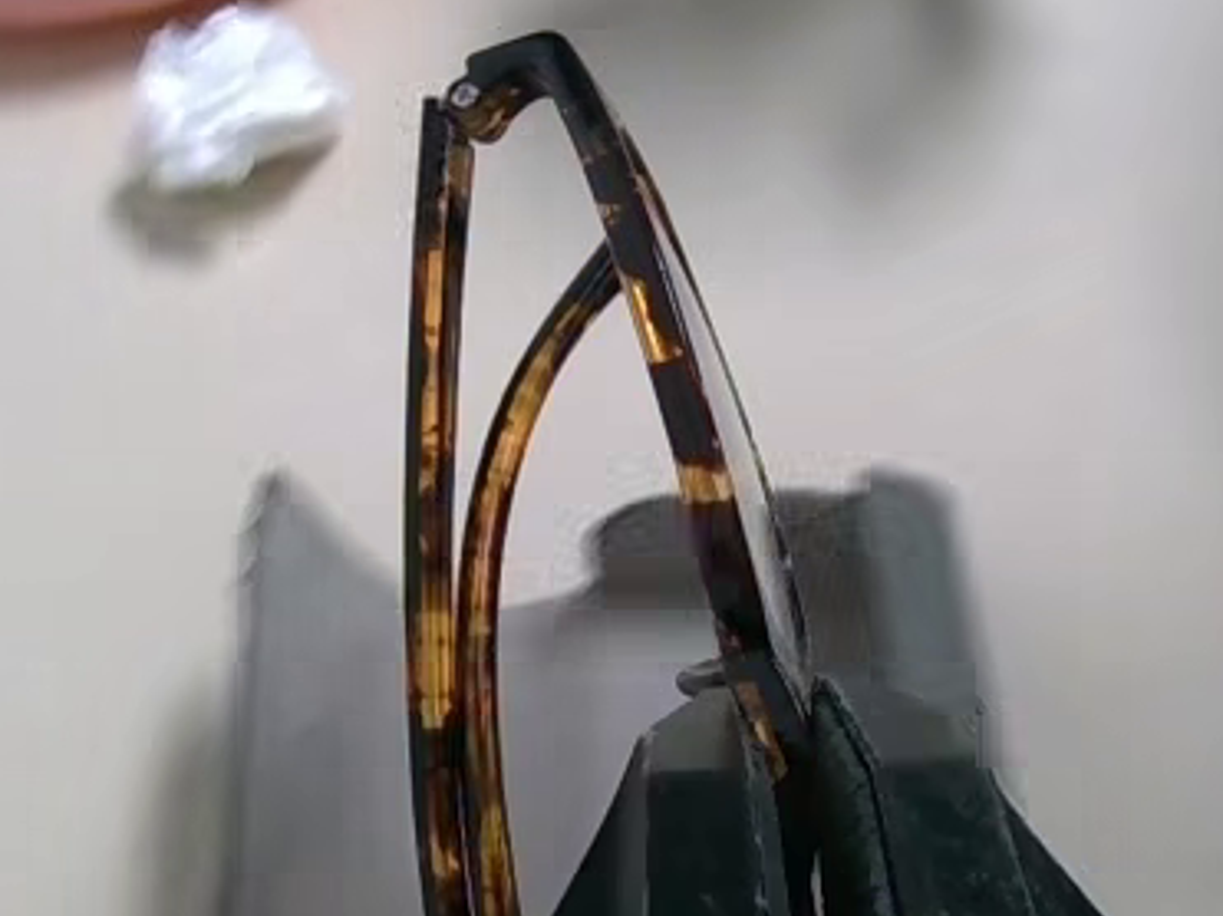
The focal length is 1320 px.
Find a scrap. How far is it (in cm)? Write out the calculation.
Pixel: (235, 90)
Endpoints: (134, 137), (319, 58)
Size in the image = sqrt((319 - 134)**2 + (137 - 58)**2) = 201 px
Physical size ~ 4.4 cm
Depth = focal length * physical size / size in the image = 1320 * 4.4 / 201 = 28.9 cm
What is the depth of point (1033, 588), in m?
0.219
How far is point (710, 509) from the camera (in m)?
0.095
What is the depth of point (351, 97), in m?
0.297
